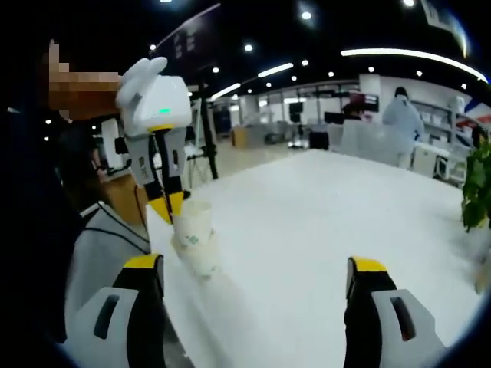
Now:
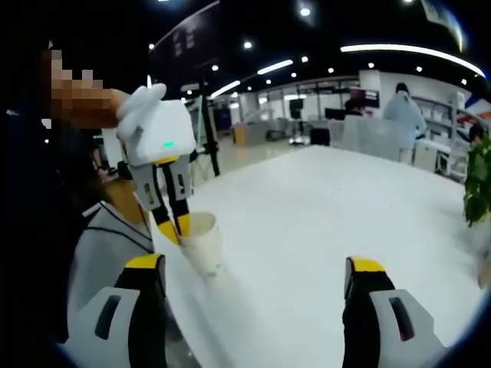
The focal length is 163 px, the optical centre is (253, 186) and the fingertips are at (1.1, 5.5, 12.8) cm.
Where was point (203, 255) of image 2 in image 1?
[199, 257]
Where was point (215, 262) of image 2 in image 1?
[211, 264]
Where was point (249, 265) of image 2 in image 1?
[245, 268]
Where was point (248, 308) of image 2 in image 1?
[243, 311]
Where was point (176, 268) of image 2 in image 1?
[173, 270]
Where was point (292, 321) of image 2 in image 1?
[287, 325]
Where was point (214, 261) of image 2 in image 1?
[209, 263]
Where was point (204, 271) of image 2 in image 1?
[199, 274]
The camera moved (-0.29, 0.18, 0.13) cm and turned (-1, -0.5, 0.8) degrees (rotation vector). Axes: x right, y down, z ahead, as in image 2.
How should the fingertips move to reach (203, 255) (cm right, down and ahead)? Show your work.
Match in image 1: (199, 257)
Lens distortion: too large to triangulate
Estimated depth: about 21.4 cm
Right of the camera: about -7.2 cm
Down from the camera: about 10.1 cm
From the fingertips = (right, down, depth) - fingertips = (-7.2, 10.1, 21.4) - (1.1, 5.5, 12.8) = (-8.3, 4.6, 8.6) cm
Would the fingertips close on that exact spot? no
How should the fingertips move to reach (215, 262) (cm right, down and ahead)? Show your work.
Match in image 1: (211, 264)
Lens distortion: too large to triangulate
Estimated depth: about 23.1 cm
Right of the camera: about -5.9 cm
Down from the camera: about 12.0 cm
From the fingertips = (right, down, depth) - fingertips = (-5.9, 12.0, 23.1) - (1.1, 5.5, 12.8) = (-7.0, 6.5, 10.3) cm
Would the fingertips close on that exact spot? no
